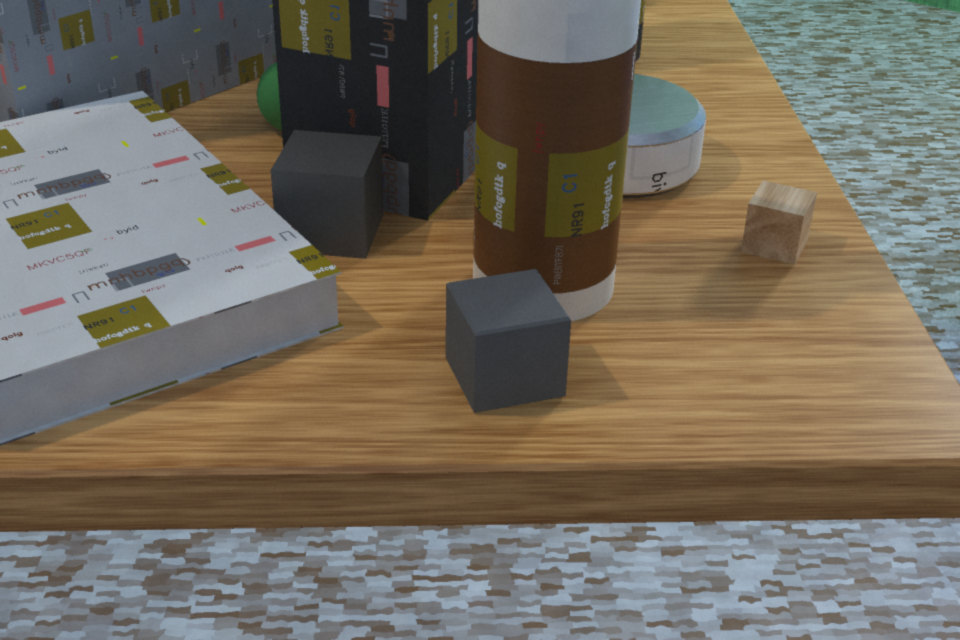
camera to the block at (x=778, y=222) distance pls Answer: 567 mm from the camera.
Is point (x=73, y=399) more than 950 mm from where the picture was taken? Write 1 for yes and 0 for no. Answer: 0
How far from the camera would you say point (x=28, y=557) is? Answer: About 1689 mm.
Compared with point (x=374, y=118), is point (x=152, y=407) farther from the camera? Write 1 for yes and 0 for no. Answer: 0
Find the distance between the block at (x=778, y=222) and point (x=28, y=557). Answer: About 1397 mm apart.
